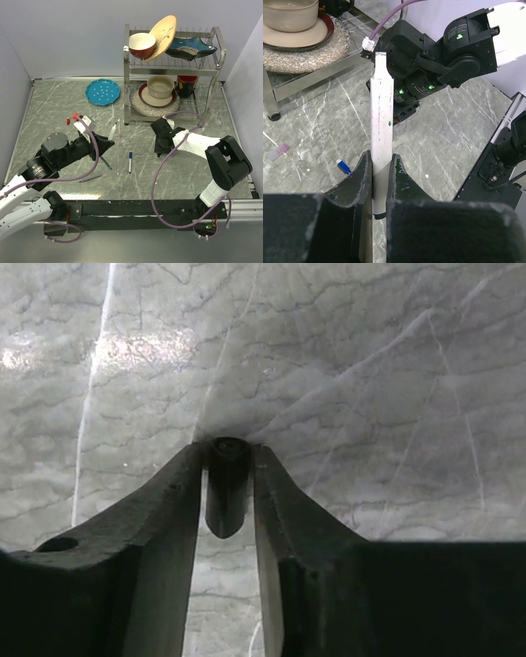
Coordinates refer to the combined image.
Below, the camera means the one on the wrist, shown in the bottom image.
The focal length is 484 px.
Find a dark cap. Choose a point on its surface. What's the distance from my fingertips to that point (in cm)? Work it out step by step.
Where the fingertips would meet: at (224, 458), depth ≈ 14.9 cm
Dark cap: at (227, 488), depth ≈ 14.7 cm
Forward = object depth - fingertip depth = 14.7 - 14.9 = -0.2 cm
Right of the fingertips ≈ 0.1 cm
Down from the fingertips ≈ 0.9 cm
Distance = √(forward² + right² + down²) = √((-0.2)² + 0.1² + 0.9²) = 0.9 cm
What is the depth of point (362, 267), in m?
0.123
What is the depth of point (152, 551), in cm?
8.6
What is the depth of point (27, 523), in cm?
17.1
